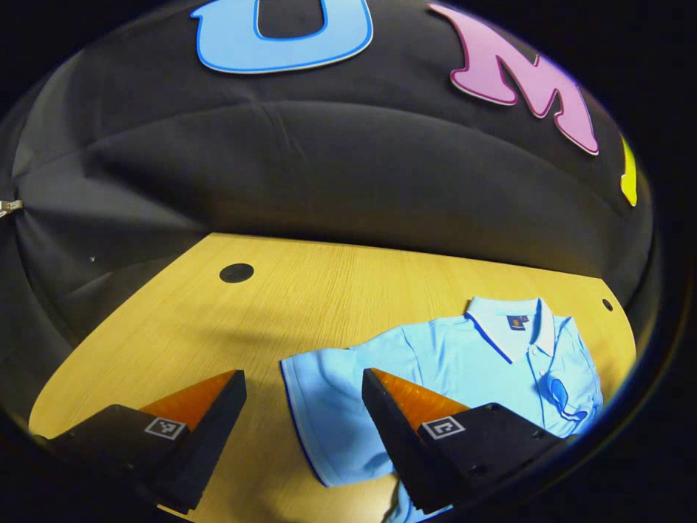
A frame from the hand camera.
point 443,174 depth	299mm.
camera-to-point 443,283 distance	332mm.
3D dist point 276,364 to point 426,268	271mm.
point 441,356 rearward offset from point 276,364	32mm.
